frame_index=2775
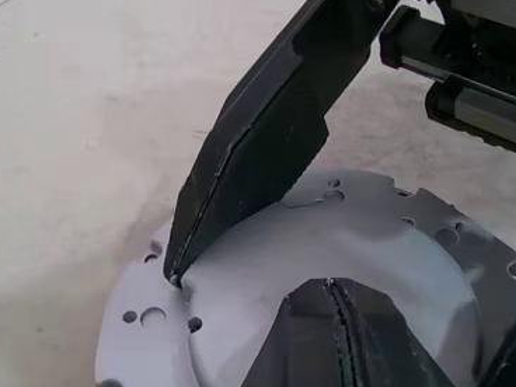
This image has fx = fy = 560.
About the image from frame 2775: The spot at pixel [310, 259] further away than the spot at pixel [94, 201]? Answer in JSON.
{"result": false}
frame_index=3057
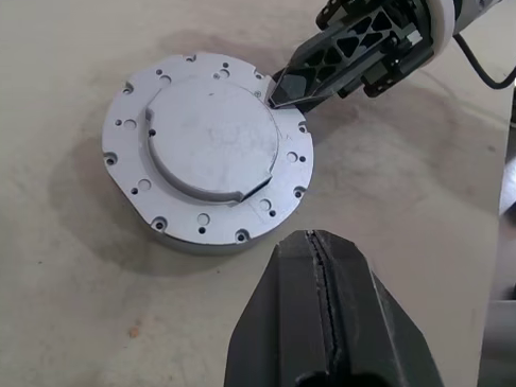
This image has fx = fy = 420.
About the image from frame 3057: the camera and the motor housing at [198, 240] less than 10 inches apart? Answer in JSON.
{"result": true}
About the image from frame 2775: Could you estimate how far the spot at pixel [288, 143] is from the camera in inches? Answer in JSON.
{"result_in": 5.1}
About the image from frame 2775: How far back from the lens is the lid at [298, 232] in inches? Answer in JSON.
{"result_in": 5.1}
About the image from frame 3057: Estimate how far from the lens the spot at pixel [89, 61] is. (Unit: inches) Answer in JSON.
{"result_in": 10.7}
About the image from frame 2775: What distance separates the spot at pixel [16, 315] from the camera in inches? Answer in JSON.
{"result_in": 6.2}
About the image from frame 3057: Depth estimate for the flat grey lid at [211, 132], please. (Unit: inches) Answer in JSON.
{"result_in": 7.6}
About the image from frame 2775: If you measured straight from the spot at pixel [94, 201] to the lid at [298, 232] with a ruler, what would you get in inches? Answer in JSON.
{"result_in": 3.4}
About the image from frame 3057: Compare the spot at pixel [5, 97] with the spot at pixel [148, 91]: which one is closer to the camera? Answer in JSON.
{"result": "spot at pixel [148, 91]"}
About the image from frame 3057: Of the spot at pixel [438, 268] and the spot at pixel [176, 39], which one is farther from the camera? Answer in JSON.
{"result": "spot at pixel [176, 39]"}
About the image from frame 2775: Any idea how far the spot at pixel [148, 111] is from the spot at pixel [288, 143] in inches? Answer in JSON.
{"result_in": 4.2}
